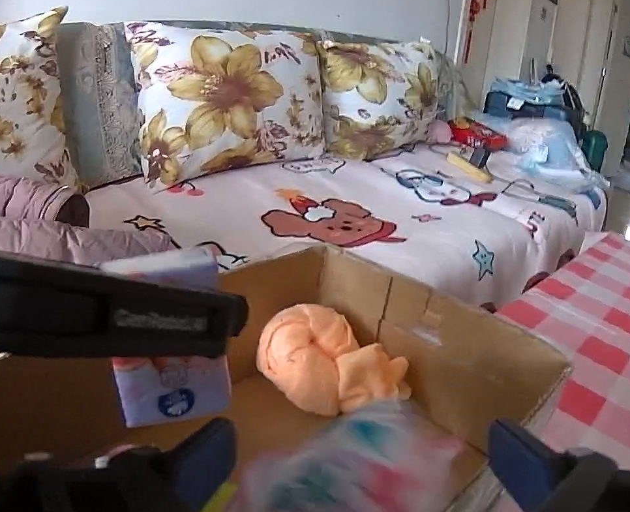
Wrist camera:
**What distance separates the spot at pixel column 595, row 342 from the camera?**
0.449 metres.

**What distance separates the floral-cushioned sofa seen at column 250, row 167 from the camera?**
1.135 metres.

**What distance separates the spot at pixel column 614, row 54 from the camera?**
3.445 metres.

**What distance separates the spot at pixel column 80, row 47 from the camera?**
0.901 metres.

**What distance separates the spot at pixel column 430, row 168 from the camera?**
1.387 metres.

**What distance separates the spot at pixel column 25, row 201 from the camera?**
0.557 metres.

